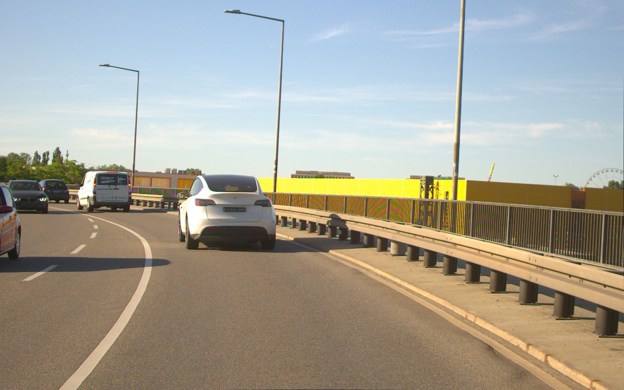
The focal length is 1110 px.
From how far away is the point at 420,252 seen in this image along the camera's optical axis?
766 inches

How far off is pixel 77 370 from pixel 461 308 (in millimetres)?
5546

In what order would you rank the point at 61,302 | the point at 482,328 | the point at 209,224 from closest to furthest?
1. the point at 482,328
2. the point at 61,302
3. the point at 209,224

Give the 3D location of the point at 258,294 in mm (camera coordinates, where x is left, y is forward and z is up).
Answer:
(666, 14376, -1329)

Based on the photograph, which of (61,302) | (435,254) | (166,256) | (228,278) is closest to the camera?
(61,302)

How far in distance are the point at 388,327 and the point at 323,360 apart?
2.34 m

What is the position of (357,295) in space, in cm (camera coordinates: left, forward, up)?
(-62, 1447, -135)

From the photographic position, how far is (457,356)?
960 cm

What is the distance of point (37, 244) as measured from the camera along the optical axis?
2342 cm

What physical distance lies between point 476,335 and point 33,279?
7630 mm

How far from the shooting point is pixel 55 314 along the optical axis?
1209cm

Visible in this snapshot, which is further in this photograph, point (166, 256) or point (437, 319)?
point (166, 256)

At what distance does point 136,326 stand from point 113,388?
3.31 meters

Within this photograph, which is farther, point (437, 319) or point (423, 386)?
point (437, 319)

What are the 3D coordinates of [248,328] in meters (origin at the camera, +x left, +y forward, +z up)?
(0.61, 11.02, -1.35)

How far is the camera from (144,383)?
26.7ft

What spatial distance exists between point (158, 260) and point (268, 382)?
11606 mm

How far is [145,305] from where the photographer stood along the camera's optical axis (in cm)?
1290

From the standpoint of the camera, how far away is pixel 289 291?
48.4 feet

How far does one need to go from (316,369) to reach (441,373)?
101 cm

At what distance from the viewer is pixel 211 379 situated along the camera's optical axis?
8.35m

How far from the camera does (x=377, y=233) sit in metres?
23.4

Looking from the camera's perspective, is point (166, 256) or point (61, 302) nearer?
point (61, 302)
